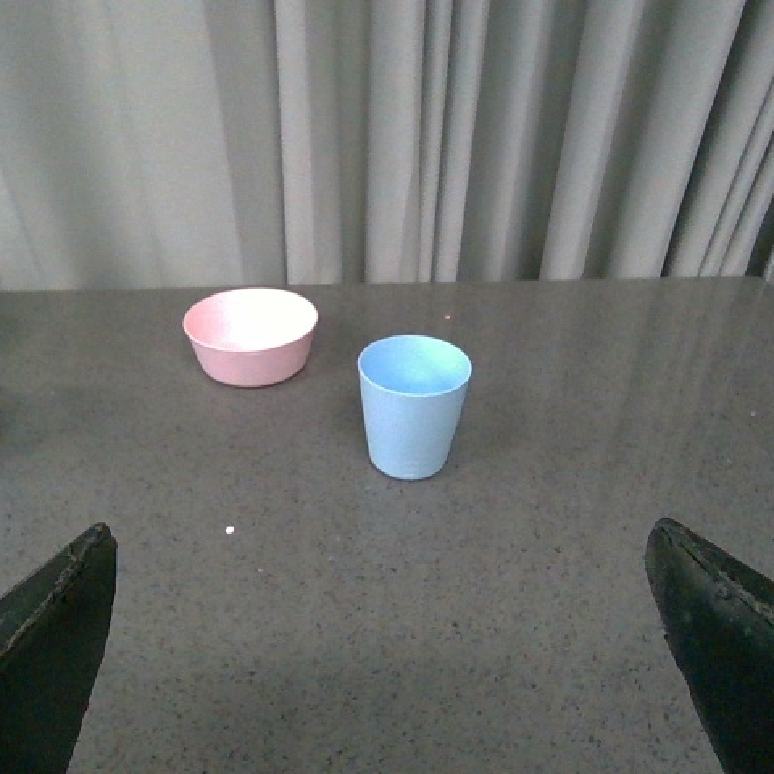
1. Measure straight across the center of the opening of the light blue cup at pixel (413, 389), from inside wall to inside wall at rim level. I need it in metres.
0.07 meters
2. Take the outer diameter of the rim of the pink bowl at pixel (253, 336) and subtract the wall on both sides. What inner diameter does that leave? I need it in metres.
0.12 meters
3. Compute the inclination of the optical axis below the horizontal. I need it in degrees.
32°
